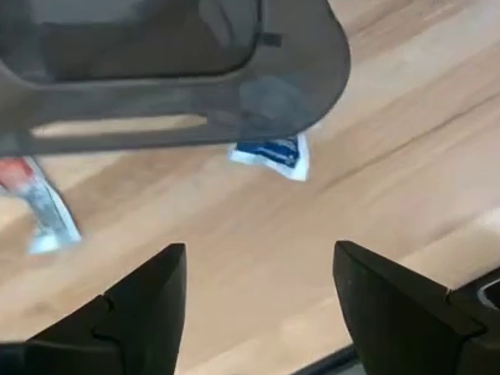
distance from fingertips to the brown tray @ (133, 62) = 11 cm
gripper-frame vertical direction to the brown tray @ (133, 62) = up
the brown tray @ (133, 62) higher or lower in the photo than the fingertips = higher
